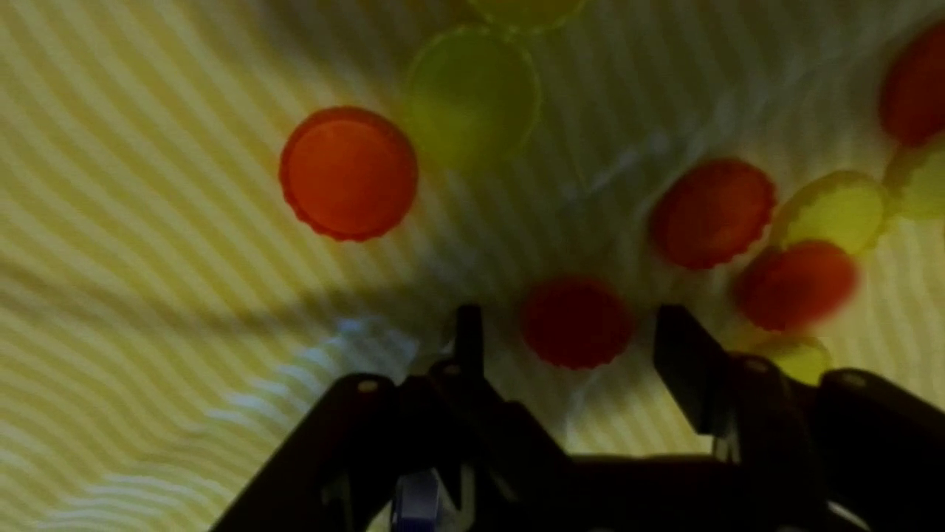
(1) Scanning the photo from top to bottom, do you reach the red disc at (576,315) after the orange-red disc at (349,159)?
Solution: Yes.
(2) If paint floods the photo upward from the bottom, does the orange-red disc at (349,159) stay clear of it longer than the red disc at (576,315)?
Solution: Yes.
(3) Spin the picture half a turn in its own plane. Which side of the red disc at (576,315) is the yellow disc at (835,213) on then, right or left?
Solution: Left.
(4) If the arms must not cross, with one working from the image's left and the other from its right, which object goes to the right arm, the yellow disc at (835,213) or the orange-red disc at (349,159)?
Solution: The yellow disc.
(5) Seen from the camera, in which direction would pushing the orange-red disc at (349,159) sideways never bring it nearer to the red disc at (576,315): left or right?
Solution: Left.
